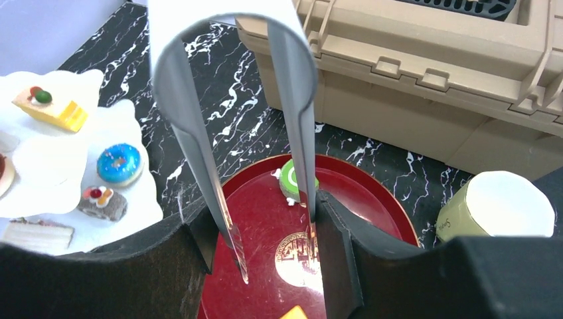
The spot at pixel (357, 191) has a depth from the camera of forty-three centimetres.
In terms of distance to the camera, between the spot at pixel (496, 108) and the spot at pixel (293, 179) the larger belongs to the spot at pixel (293, 179).
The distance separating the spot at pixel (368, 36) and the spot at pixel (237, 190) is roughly twenty-seven centimetres.
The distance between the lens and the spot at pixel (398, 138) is forty-three centimetres.
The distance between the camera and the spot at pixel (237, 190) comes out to forty-four centimetres.
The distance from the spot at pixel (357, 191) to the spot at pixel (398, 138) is ten centimetres.
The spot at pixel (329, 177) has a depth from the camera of forty-four centimetres.
